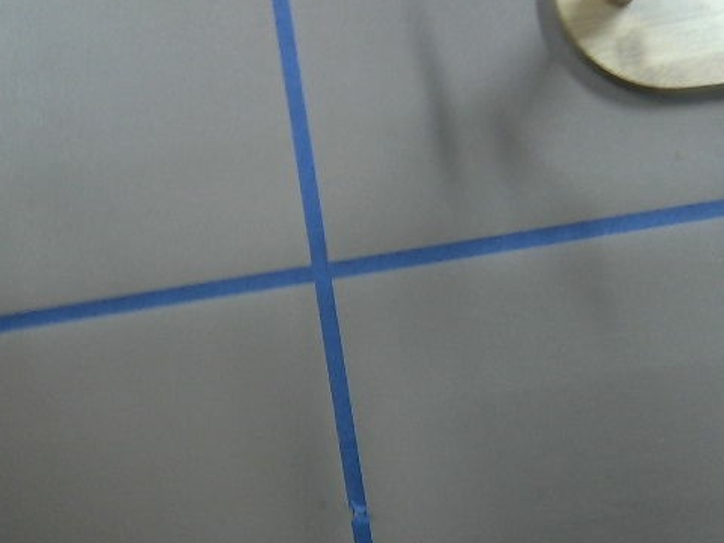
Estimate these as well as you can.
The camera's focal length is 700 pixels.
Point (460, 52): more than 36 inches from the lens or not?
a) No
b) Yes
a)
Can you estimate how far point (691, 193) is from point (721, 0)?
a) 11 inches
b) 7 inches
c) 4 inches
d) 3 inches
c)
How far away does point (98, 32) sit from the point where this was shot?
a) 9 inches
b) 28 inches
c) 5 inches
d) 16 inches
d)
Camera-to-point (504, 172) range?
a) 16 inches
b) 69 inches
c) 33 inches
a)
